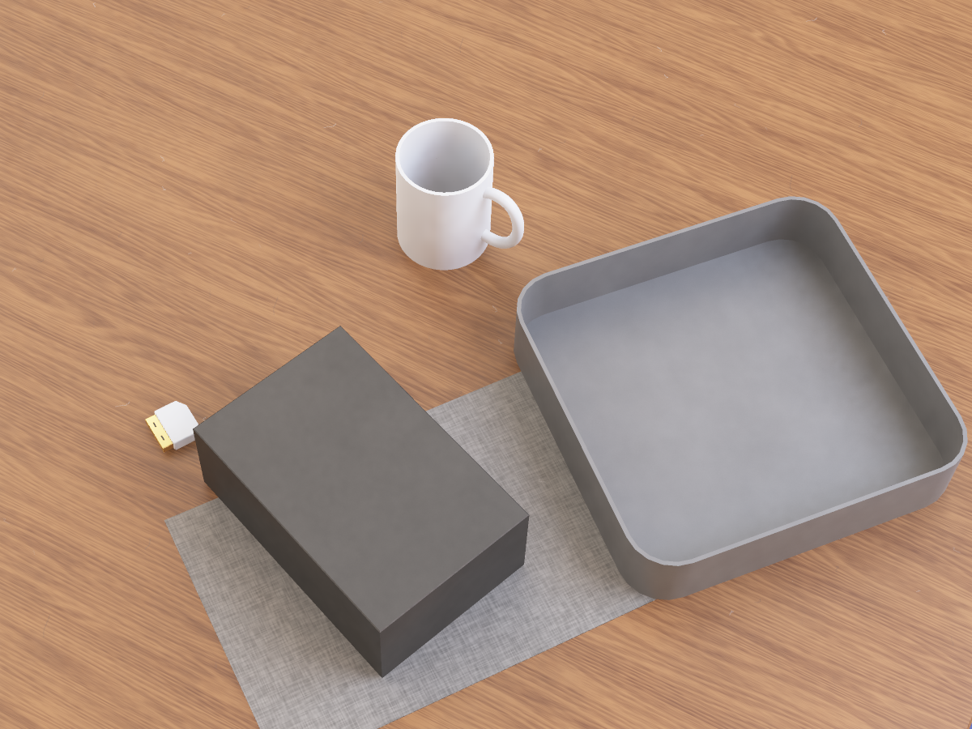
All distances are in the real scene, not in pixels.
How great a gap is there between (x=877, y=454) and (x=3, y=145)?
31.58 inches

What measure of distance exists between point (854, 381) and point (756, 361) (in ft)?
0.268

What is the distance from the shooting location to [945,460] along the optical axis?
1454 millimetres

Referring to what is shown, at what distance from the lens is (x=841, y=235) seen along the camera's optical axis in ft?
4.954

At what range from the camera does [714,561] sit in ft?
4.450

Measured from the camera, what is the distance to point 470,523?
1326 mm

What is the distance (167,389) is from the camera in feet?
4.854

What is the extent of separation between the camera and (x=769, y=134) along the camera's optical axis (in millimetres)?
1639

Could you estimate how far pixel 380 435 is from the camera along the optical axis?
1363 millimetres

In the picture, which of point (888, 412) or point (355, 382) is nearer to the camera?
point (355, 382)

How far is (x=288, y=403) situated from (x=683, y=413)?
12.82 inches

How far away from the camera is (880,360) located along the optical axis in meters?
1.509

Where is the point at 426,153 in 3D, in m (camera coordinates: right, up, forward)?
(-0.050, 0.178, 1.533)

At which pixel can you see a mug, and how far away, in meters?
(452, 215), 1.486 meters

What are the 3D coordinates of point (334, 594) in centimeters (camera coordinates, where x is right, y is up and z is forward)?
(-11.0, -16.7, 131.8)

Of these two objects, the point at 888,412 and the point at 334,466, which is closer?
the point at 334,466

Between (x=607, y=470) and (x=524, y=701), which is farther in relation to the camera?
(x=607, y=470)

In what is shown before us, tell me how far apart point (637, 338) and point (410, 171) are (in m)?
0.238

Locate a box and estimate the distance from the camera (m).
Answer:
(362, 498), 1.335 m
